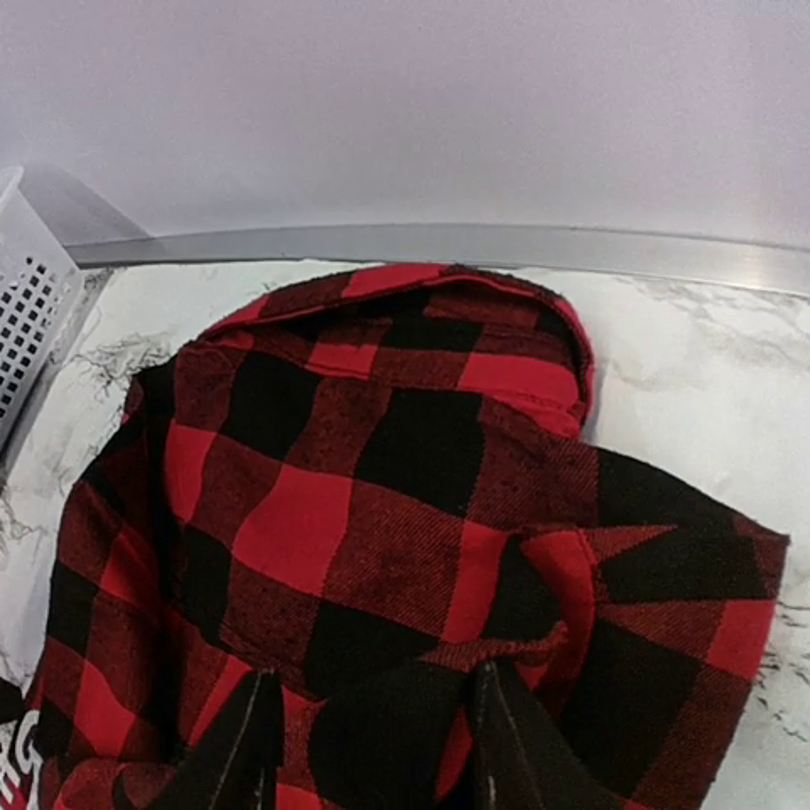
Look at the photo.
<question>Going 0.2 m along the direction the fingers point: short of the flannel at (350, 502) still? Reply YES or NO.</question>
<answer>NO.</answer>
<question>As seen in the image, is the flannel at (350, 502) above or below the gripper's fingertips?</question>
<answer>Above.</answer>
